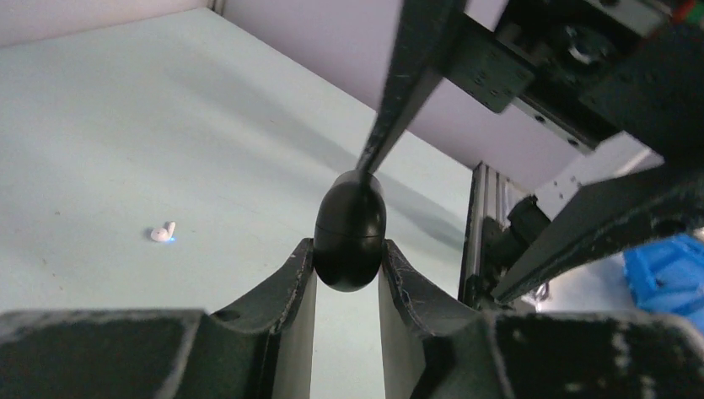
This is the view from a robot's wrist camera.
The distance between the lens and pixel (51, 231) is 34.8 cm.
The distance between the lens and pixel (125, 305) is 33.1 cm.
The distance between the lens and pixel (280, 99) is 68.4 cm.
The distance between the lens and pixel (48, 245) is 33.8 cm.
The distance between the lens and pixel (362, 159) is 17.9 cm.
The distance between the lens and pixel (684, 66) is 10.5 cm.
